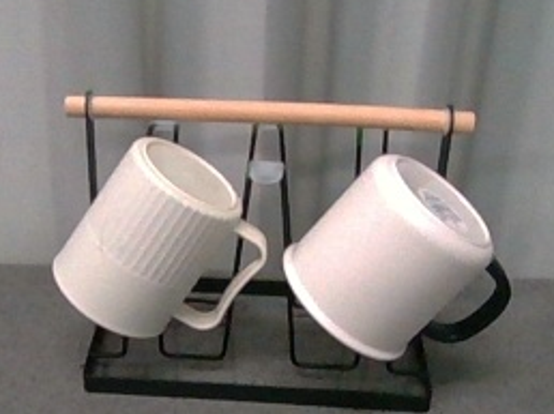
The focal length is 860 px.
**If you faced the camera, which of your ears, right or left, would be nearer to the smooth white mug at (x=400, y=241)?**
left

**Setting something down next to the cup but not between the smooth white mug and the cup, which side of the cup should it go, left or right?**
left

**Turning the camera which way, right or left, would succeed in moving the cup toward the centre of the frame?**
left

